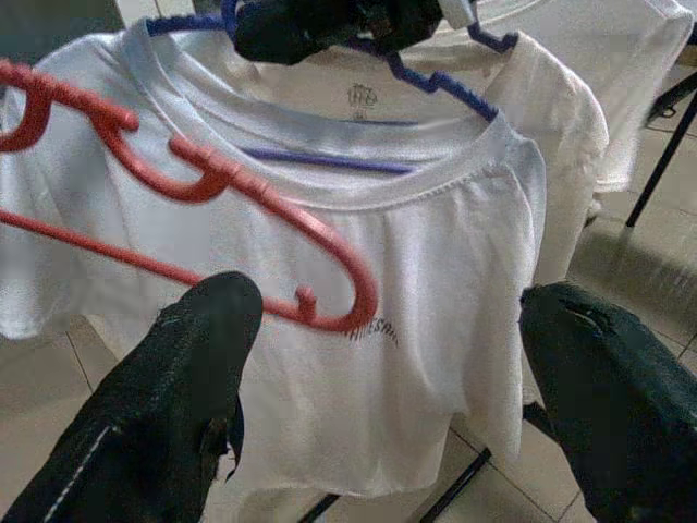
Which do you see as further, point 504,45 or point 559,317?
point 504,45

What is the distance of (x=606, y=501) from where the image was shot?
2.77 inches

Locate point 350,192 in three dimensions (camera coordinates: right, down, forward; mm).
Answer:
(-2, -43, 281)

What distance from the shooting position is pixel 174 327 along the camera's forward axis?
0.242 feet

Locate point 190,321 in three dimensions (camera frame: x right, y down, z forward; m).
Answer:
(-0.028, 0.010, 0.075)

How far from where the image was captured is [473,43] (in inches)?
11.03

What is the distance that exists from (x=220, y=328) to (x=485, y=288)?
261 mm

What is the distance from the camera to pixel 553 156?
0.998ft

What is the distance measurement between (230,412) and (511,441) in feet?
1.16

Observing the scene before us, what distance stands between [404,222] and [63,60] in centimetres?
22.5

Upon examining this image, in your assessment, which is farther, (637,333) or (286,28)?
(286,28)

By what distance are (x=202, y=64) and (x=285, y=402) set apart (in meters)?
0.29

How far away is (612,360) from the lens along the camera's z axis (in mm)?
70

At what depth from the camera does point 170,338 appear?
72mm

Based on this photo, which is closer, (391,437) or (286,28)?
(286,28)

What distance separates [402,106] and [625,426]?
0.26m

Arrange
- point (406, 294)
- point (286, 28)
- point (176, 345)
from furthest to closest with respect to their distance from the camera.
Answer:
point (406, 294), point (286, 28), point (176, 345)

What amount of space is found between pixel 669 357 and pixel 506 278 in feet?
0.79

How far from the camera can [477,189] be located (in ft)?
0.93

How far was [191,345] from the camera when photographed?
0.07 metres

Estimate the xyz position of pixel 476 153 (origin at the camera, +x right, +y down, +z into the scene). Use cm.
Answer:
(7.7, -6.7, 27.7)

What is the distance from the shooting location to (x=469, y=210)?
11.40 inches

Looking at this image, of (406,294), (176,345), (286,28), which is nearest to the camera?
(176,345)
